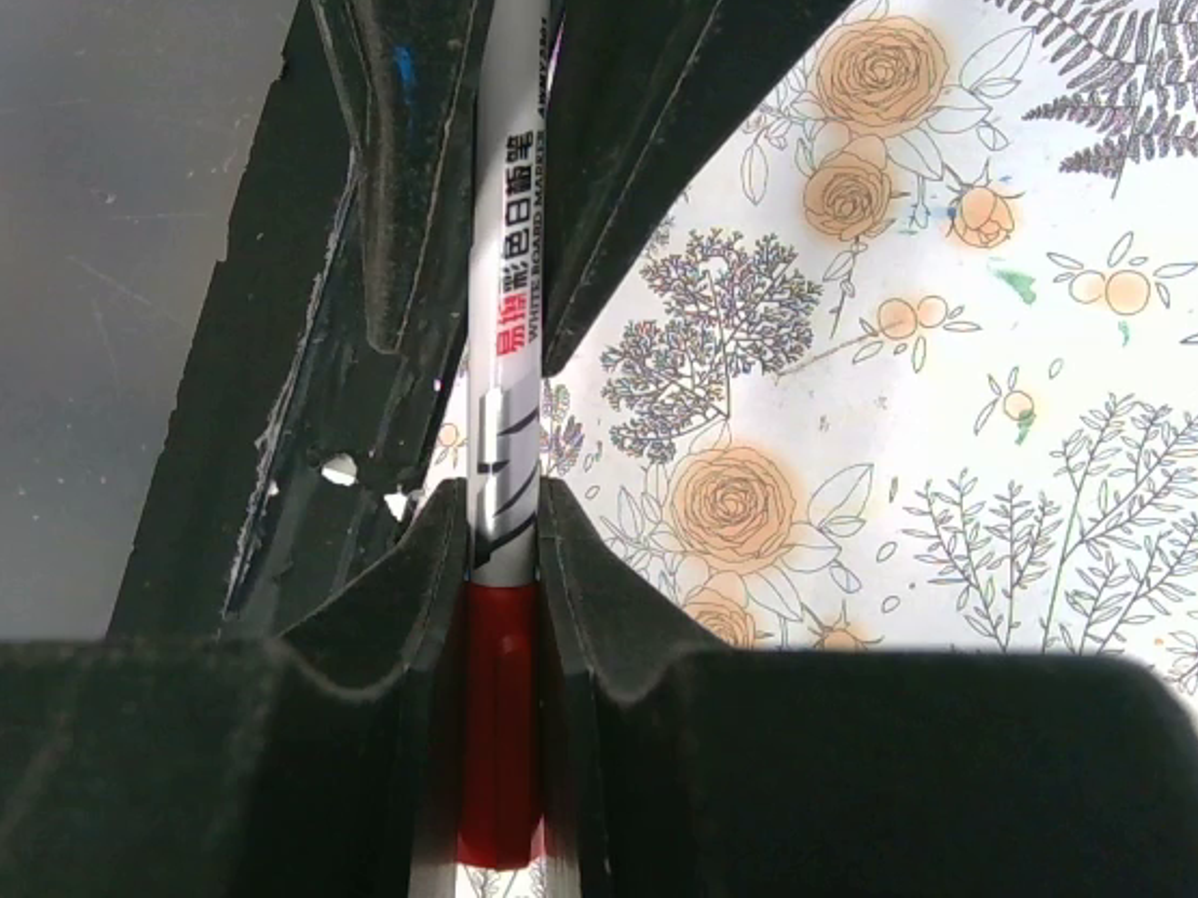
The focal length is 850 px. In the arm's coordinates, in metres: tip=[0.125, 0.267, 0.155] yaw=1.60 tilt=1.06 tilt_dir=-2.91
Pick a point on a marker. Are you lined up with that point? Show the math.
Marker: at (501, 810)
Spot straight below the gripper: (658, 508)
Gap right in the picture ≈ 0.010 m, after correcting for the viewing angle (in raw pixels, the point is left of the landing spot)
Gap up in the picture ≈ -0.042 m
Picture right, in the arm's axes = (cos(yaw), sin(yaw)) = (cos(1.60), sin(1.60)) = (-0.029, 1.000)
Picture up, in the arm's axes = (-sin(yaw), cos(yaw)) = (-1.000, -0.029)
Move = gap right * picture right + gap up * picture up = 0.010 * (-0.029, 1.000) + (-0.042) * (-1.000, -0.029) = (0.042, 0.011) m
Goal = tip + move = (0.125, 0.267) + (0.042, 0.011) = (0.167, 0.278) m
Length of the move = sqrt(0.042^2 + 0.011^2) = 0.043 m
Lined up (within 0.02 m)? 0.043 >= 0.02, so no
